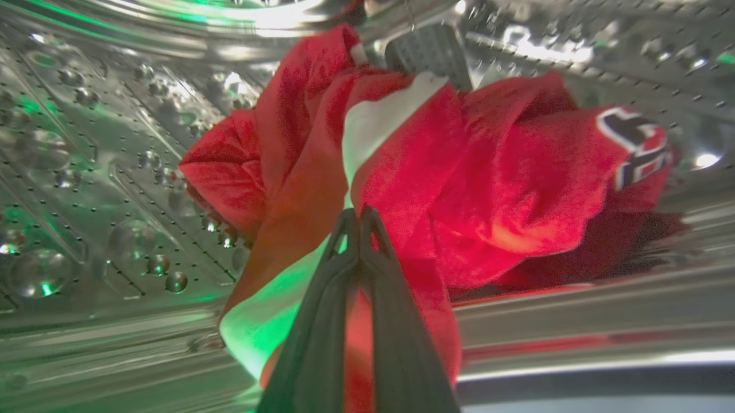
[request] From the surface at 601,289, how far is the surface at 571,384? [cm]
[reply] ~3.8cm.
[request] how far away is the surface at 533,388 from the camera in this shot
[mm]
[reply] ~104mm.
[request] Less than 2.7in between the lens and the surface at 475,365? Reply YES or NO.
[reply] NO.
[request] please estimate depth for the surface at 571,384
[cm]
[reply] ~10.0cm.
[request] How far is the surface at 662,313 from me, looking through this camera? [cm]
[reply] ~9.4cm.
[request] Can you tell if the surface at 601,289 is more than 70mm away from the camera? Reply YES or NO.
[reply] YES.
